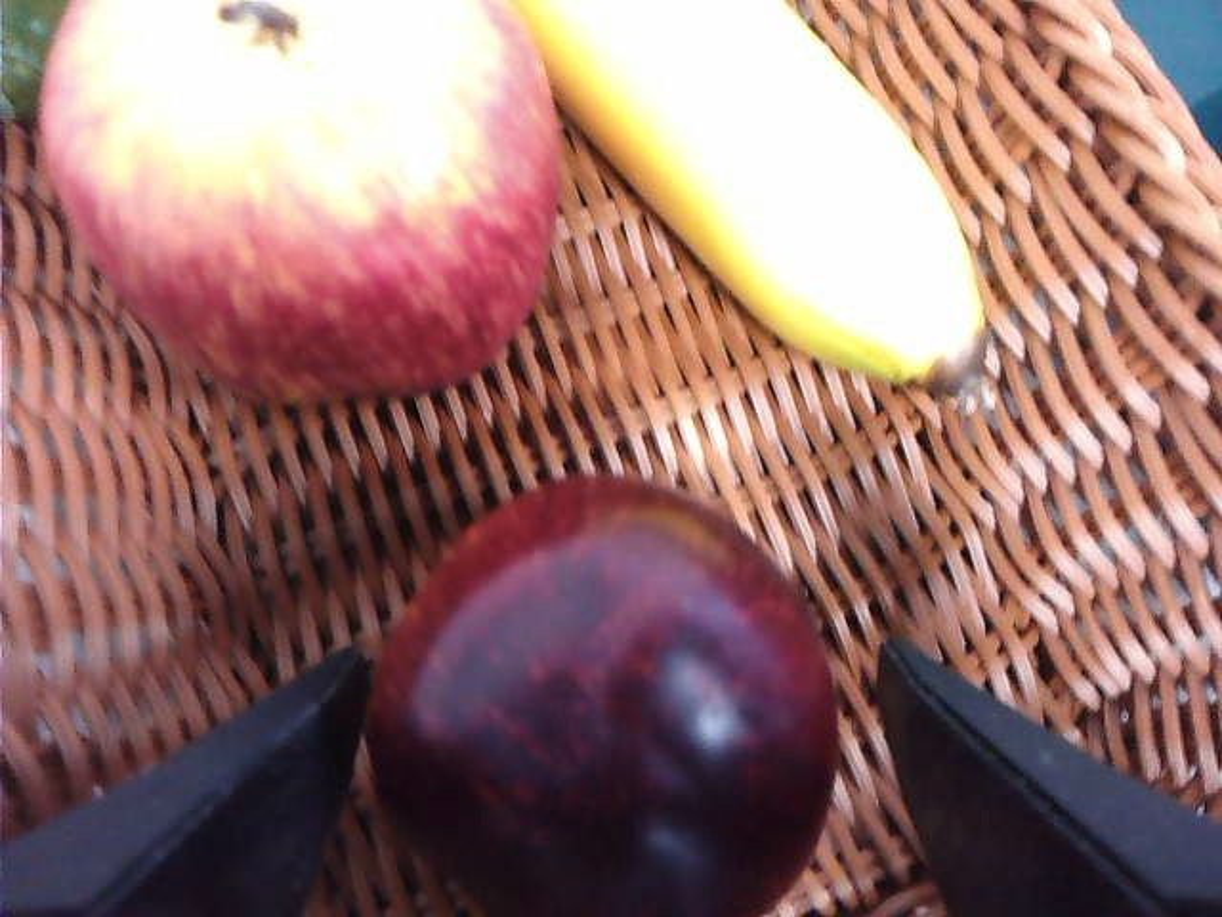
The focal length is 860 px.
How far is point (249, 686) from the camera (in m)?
0.15
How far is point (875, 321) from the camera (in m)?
0.14
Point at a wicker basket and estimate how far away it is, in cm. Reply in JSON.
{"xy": [1070, 383], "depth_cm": 14.5}
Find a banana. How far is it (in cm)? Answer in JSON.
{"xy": [764, 172], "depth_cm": 13.9}
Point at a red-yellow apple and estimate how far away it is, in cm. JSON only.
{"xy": [296, 182], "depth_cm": 10.6}
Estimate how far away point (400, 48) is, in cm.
10.9
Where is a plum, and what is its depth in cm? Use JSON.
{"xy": [602, 698], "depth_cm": 9.6}
